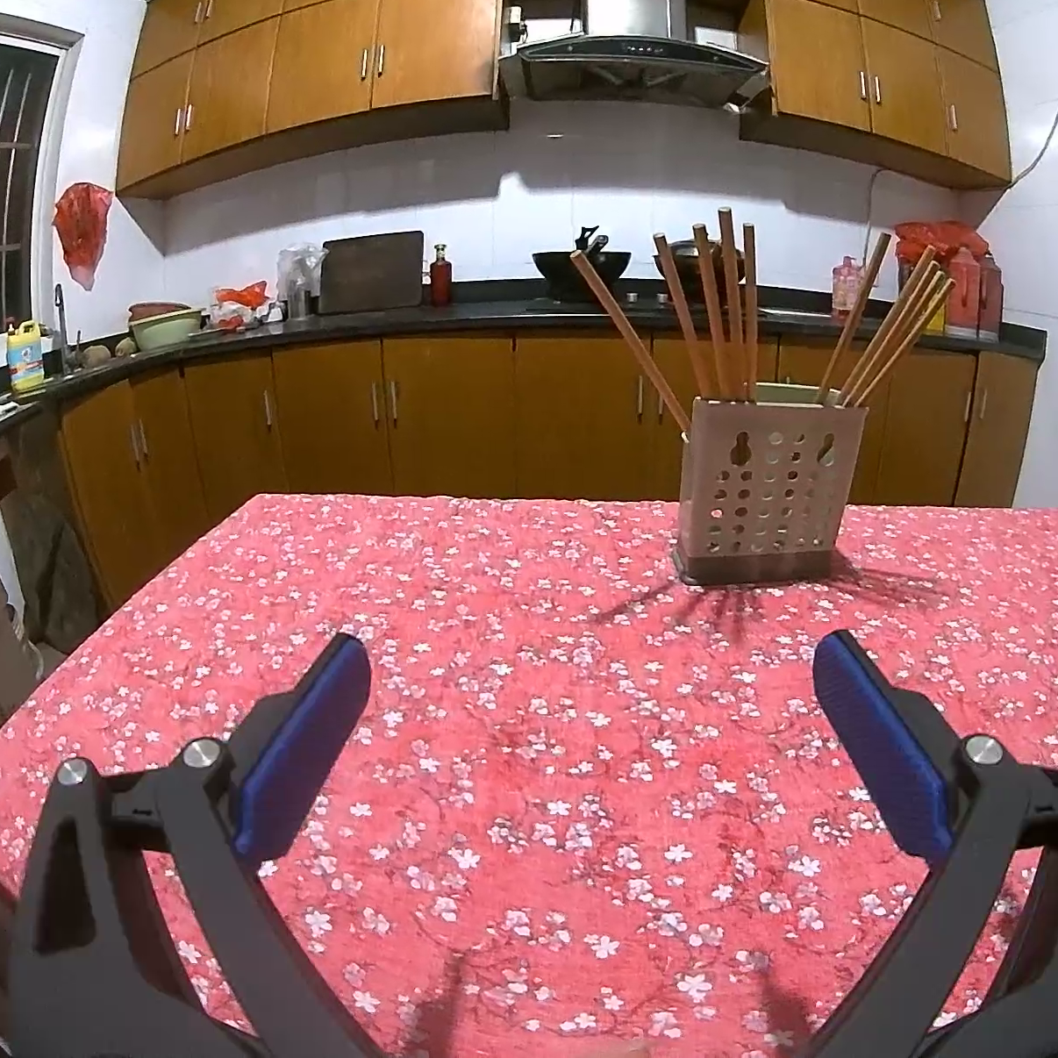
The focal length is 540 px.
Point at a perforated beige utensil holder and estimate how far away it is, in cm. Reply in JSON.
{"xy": [768, 469], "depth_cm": 37.3}
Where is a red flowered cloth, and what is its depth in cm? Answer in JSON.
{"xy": [593, 782], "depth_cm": 23.1}
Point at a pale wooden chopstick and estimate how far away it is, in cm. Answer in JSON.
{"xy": [641, 351], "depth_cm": 32.9}
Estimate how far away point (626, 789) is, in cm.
22.8
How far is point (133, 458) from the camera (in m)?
1.154
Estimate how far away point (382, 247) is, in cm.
178.1
